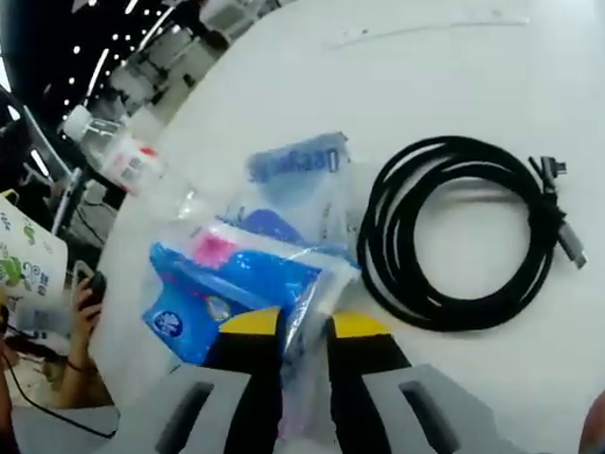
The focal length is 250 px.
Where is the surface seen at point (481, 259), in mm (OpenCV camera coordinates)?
(92, 19, 102)

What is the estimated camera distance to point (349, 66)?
23.2cm

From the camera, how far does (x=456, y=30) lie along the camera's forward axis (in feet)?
0.563

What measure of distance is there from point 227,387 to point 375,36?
361 mm

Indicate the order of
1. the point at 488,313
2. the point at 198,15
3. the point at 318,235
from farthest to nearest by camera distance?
1. the point at 198,15
2. the point at 318,235
3. the point at 488,313

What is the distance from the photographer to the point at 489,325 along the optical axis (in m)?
0.083

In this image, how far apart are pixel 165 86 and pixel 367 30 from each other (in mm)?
5656

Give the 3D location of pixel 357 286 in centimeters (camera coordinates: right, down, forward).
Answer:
(3.1, 3.4, 13.3)

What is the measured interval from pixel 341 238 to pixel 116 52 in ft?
20.519

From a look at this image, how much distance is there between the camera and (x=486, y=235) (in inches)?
4.12

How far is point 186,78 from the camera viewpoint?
389.7cm

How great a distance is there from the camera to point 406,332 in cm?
10.9

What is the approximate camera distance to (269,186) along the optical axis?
180mm

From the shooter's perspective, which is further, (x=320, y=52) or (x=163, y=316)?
(x=320, y=52)

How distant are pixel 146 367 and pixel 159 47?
18.604 ft

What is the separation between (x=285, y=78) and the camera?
29.5cm

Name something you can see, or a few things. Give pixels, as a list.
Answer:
- clear plastic bag (275, 254)

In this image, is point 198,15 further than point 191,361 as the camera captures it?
Yes
